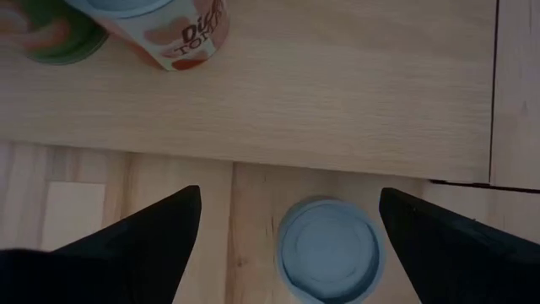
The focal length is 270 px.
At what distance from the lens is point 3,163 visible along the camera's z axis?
197 millimetres

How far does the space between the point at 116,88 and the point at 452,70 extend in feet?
0.68

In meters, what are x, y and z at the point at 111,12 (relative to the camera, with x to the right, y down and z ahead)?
(-0.062, -0.055, 0.105)

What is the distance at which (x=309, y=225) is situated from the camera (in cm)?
17.3

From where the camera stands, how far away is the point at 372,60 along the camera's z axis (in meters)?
0.17

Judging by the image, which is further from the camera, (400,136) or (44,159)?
(44,159)

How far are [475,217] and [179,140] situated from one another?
21.5 centimetres

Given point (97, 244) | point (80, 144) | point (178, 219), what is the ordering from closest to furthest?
1. point (97, 244)
2. point (178, 219)
3. point (80, 144)

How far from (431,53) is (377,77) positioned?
0.125ft

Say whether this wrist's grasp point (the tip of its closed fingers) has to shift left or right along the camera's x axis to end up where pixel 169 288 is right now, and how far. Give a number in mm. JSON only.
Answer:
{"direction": "left", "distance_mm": 41}

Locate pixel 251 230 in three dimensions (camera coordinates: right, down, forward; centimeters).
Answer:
(-1.5, 5.5, 19.7)

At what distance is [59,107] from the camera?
0.16 meters

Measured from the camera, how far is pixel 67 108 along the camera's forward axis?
16.0 cm

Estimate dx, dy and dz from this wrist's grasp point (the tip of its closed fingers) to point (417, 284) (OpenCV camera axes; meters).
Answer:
(0.036, 0.022, -0.023)

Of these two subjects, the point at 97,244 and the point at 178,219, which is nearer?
the point at 97,244

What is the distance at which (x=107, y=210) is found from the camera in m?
0.20

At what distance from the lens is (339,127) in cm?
16.5

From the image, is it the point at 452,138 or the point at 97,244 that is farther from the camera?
the point at 452,138

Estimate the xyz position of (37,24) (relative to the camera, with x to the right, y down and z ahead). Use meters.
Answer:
(-0.111, -0.062, 0.128)

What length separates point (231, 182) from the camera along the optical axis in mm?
198

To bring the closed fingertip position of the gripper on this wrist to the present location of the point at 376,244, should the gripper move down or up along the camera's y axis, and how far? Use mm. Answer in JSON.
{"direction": "down", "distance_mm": 37}

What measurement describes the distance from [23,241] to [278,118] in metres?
0.20

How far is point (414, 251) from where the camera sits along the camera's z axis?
0.285 ft

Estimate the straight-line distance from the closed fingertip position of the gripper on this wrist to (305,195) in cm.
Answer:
9.1

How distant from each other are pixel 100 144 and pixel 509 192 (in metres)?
0.28

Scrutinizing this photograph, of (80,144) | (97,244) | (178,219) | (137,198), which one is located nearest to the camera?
(97,244)
